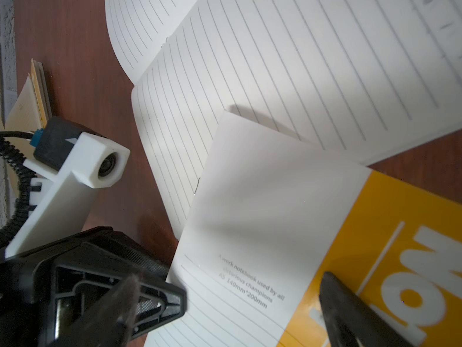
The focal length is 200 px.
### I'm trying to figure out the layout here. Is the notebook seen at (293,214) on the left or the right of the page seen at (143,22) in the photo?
Right

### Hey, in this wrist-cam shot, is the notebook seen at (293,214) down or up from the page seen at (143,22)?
Down

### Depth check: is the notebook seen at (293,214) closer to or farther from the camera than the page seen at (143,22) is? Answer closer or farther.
Closer

